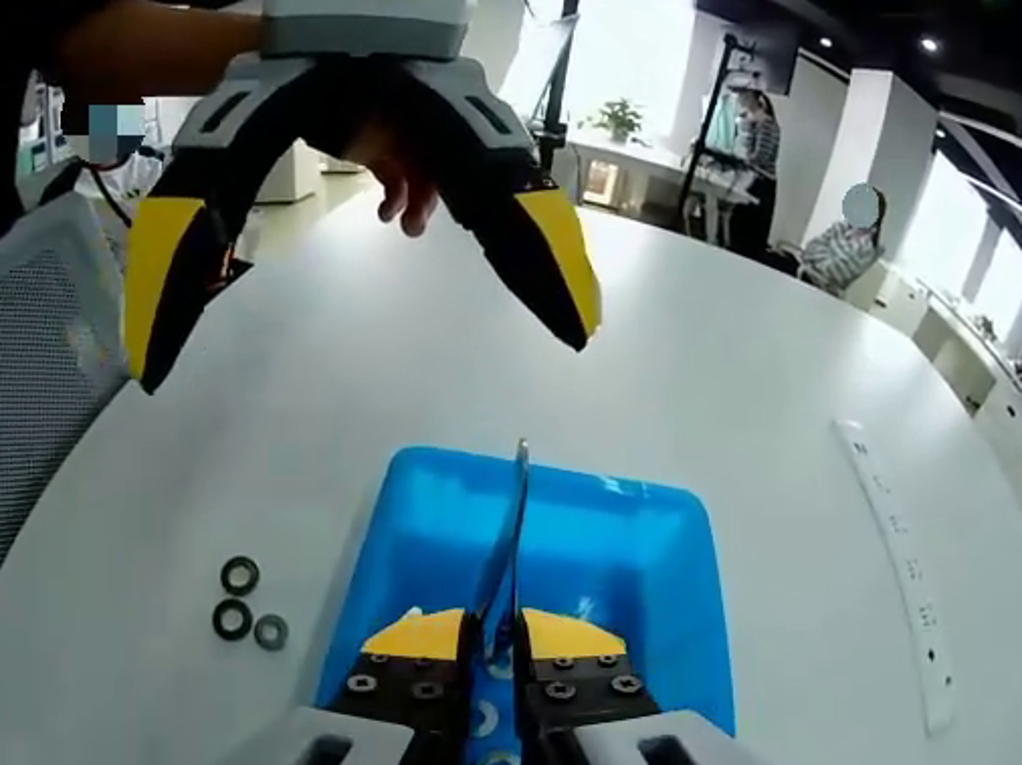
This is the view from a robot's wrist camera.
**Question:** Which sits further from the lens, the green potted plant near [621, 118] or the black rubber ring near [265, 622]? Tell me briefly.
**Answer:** The green potted plant is farther.

